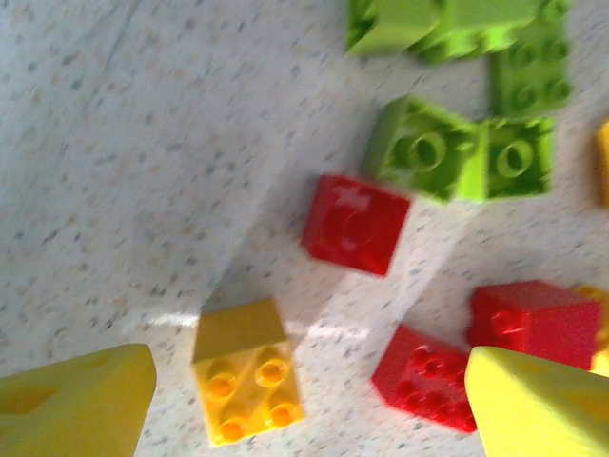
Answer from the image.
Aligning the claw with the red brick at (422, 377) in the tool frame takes 47 millimeters to the right and 52 millimeters down.
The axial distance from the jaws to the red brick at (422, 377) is 42 millimeters.
